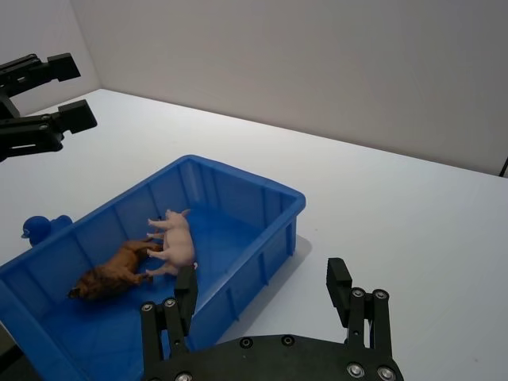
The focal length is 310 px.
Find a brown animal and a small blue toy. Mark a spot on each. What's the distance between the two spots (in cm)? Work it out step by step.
Brown animal: pixel (112, 275), depth ≈ 30.4 cm
Small blue toy: pixel (36, 228), depth ≈ 36.1 cm
Gap across the image ≈ 12.1 cm
Depth gap = 36.1 − 30.4 = 5.7 cm
Total distance = √(gap across the image² + depth gap²) = √(12.1² + 5.7²) = 13.4 cm
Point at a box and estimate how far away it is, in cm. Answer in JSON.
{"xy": [246, 178], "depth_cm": 35.4}
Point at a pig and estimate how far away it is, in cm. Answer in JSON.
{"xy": [178, 242], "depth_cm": 33.4}
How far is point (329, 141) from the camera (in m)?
0.55
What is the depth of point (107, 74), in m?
0.88
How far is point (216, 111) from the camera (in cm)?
69.4
